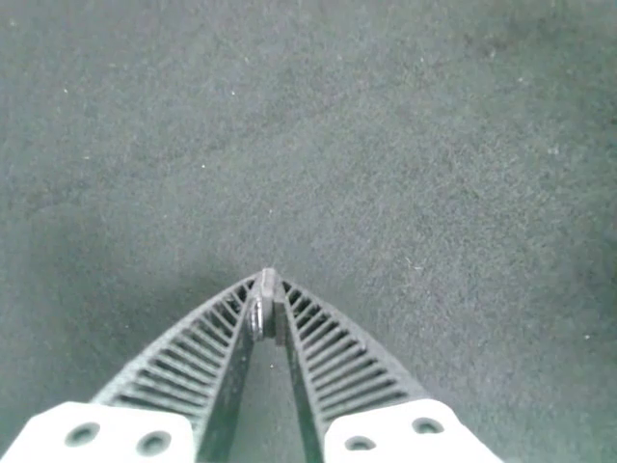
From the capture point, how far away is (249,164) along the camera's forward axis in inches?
6.72

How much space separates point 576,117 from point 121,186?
0.575 ft

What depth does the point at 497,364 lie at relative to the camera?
5.63 inches

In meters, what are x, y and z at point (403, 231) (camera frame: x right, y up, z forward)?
(0.037, -0.002, 0.157)

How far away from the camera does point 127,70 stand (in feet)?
0.63

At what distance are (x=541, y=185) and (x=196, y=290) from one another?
0.425 feet

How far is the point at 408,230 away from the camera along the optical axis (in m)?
0.16

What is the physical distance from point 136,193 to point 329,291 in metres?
0.09

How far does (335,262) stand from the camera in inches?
6.19

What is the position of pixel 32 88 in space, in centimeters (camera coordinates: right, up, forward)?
(-11.9, 6.1, 19.5)

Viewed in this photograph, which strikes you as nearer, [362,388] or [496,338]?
[362,388]

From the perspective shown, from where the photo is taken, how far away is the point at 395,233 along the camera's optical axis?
158 mm

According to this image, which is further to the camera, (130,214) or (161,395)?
(130,214)

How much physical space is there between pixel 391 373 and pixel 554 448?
0.284 ft

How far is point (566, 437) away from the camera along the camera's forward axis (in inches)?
5.34

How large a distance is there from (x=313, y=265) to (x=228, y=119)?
0.07 m

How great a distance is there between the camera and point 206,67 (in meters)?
0.19

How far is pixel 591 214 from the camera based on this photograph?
15.2cm

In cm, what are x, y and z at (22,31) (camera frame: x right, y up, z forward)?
(-12.9, 9.1, 20.5)

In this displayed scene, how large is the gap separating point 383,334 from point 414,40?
11.6 cm

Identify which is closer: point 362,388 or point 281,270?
point 362,388
